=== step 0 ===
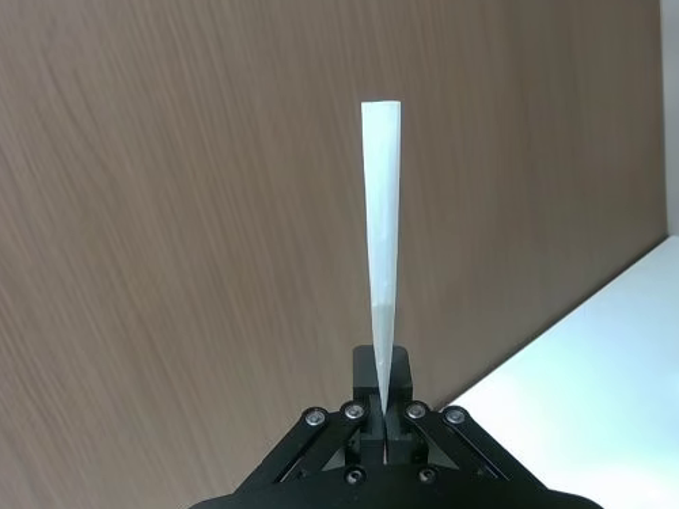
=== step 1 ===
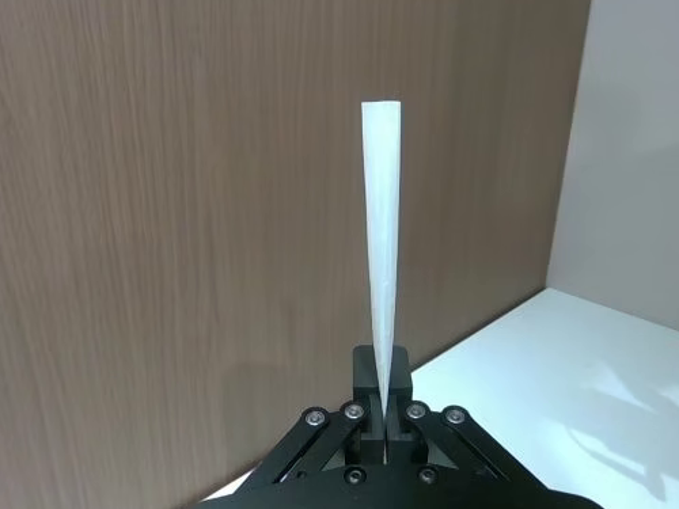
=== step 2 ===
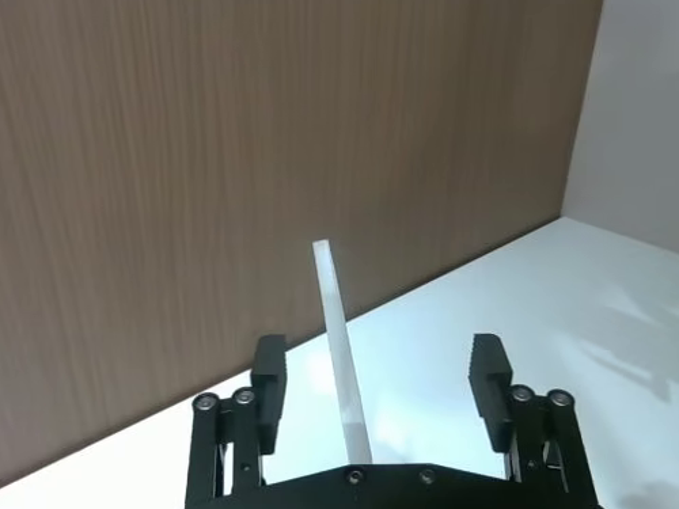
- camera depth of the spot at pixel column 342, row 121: 432 millimetres
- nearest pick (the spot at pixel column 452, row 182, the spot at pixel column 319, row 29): the spot at pixel column 319, row 29
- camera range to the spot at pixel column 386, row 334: 505 millimetres
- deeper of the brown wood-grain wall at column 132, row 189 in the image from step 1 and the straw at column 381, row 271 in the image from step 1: the brown wood-grain wall
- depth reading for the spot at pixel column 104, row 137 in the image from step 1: 296 millimetres
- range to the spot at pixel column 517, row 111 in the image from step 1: 592 millimetres
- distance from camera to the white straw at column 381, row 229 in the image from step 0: 146 millimetres
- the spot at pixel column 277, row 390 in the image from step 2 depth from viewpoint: 170 millimetres
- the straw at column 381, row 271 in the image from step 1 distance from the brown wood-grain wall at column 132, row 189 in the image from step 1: 217 millimetres
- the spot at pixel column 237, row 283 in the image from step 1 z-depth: 389 millimetres
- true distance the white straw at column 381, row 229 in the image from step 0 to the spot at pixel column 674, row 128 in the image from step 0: 679 millimetres
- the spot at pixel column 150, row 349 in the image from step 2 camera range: 387 millimetres
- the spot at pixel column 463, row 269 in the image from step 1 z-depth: 612 millimetres
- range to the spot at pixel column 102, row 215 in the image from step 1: 308 millimetres
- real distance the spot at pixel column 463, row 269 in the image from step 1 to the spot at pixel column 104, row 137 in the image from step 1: 425 millimetres
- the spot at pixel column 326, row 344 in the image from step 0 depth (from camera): 428 millimetres
